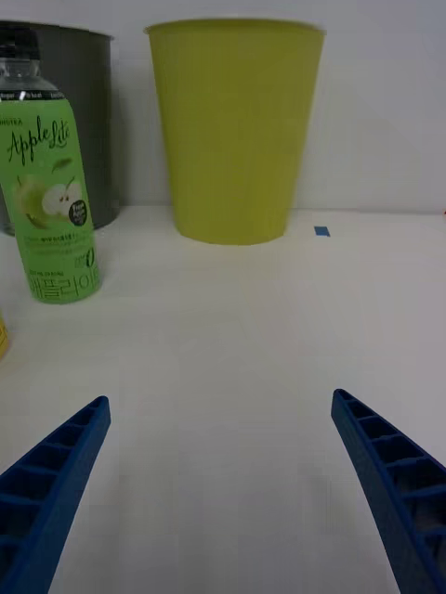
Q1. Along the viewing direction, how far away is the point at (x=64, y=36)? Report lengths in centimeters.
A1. 37.2 centimeters

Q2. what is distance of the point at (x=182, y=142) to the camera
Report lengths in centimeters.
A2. 40.9 centimeters

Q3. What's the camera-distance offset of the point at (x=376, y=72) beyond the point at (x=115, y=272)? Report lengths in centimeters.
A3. 10.9 centimeters

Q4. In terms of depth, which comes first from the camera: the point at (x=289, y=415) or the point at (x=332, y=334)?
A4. the point at (x=289, y=415)

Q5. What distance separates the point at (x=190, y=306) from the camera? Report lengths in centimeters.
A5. 32.6 centimeters

